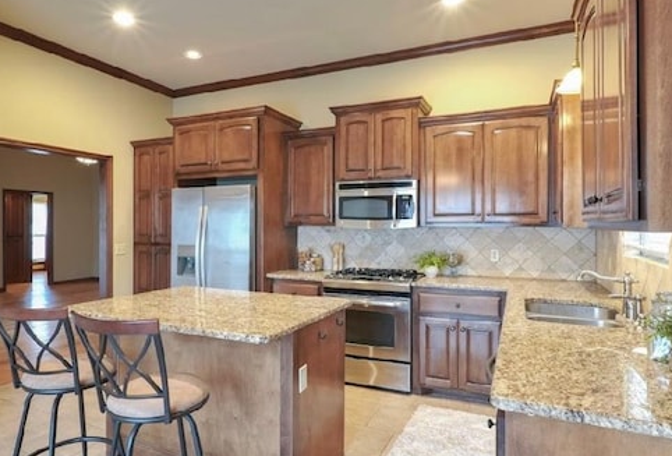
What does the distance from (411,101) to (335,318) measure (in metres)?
2.24

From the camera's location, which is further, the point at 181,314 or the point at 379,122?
the point at 379,122

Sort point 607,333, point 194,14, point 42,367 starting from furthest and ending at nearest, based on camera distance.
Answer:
point 42,367 > point 194,14 > point 607,333

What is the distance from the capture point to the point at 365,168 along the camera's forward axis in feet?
13.6

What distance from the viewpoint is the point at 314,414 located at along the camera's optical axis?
2348 millimetres

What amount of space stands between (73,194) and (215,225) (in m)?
7.60

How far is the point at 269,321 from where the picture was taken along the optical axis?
2.09 metres

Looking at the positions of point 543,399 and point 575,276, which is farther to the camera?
point 575,276

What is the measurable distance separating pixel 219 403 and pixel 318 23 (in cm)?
307

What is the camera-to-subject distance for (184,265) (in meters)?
4.54

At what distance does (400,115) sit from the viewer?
4.01m

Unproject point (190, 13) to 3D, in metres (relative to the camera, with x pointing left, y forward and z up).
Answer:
(1.19, 3.58, 1.75)

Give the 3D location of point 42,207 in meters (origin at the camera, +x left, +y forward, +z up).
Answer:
(8.03, 11.93, 0.57)

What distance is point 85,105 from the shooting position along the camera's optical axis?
4.53m

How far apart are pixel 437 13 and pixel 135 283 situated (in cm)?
422

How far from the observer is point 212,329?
1.93 m

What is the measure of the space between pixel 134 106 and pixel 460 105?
3.65 m

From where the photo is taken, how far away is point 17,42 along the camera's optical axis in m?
3.86

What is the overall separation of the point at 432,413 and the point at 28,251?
10.0 metres

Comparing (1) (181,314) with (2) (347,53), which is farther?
(2) (347,53)

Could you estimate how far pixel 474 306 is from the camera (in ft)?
11.7

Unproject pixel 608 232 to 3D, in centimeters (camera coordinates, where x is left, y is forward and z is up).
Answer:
(-197, 327, -3)

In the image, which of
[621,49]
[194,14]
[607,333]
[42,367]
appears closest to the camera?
[621,49]
